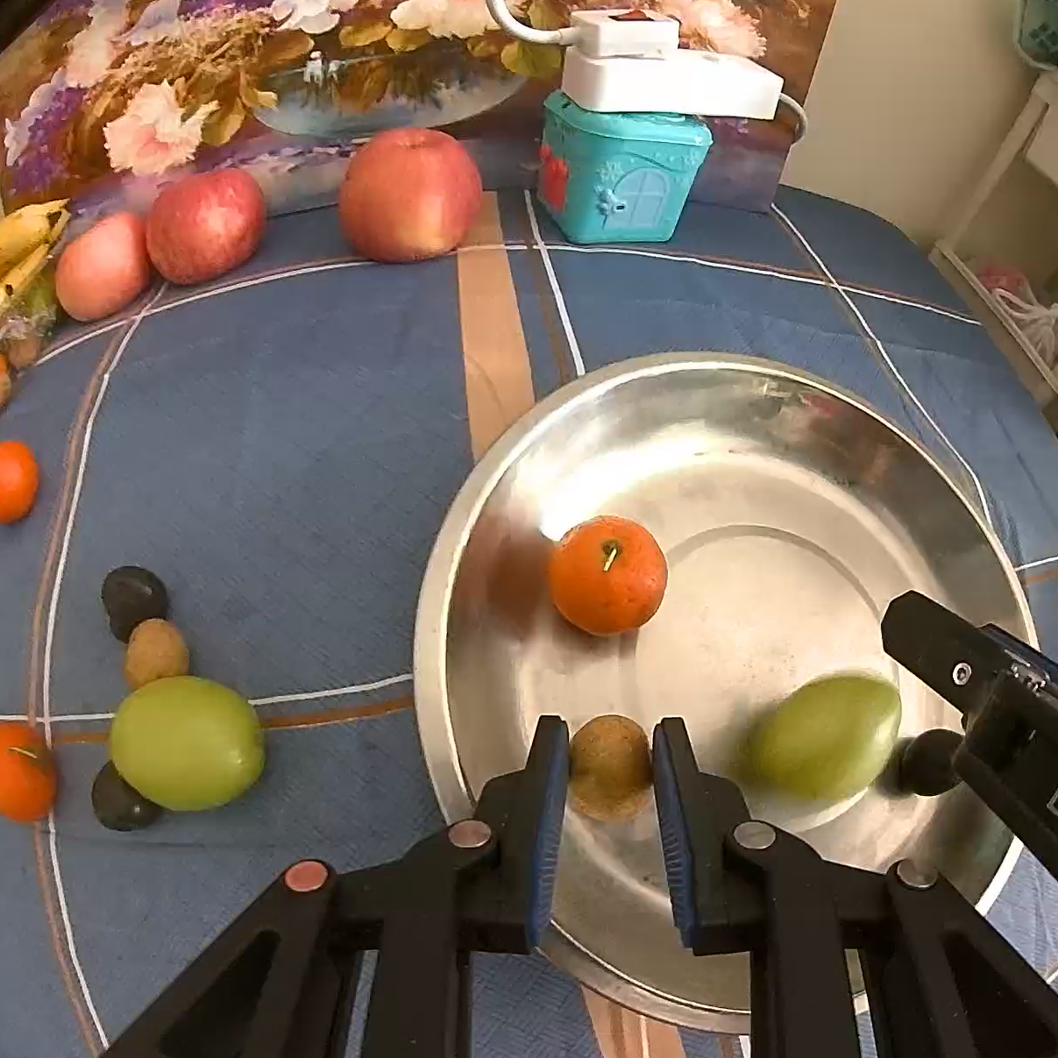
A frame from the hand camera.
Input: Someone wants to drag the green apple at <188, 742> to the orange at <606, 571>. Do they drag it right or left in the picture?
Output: right
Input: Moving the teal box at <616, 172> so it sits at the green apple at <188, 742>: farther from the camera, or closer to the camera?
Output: closer
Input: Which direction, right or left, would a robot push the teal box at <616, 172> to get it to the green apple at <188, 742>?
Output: left
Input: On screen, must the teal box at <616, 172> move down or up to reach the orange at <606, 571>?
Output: down
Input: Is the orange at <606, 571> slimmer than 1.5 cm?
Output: no
